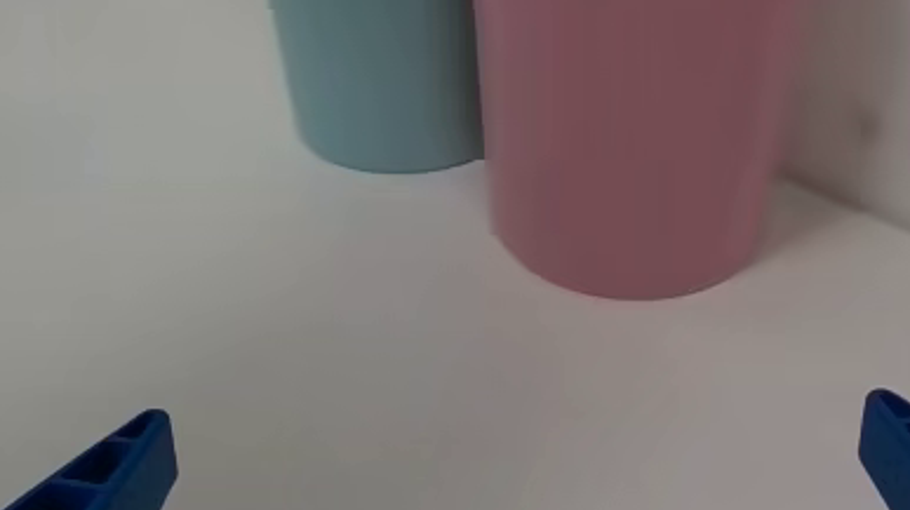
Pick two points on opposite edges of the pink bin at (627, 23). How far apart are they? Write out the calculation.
Physical size ≈ 13.9 cm
Endpoints: (478, 23), (798, 23)
Size in the image = 798 - 478 = 320 px
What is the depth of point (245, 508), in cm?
35.6
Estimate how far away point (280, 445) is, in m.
0.38
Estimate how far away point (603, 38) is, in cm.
37.2
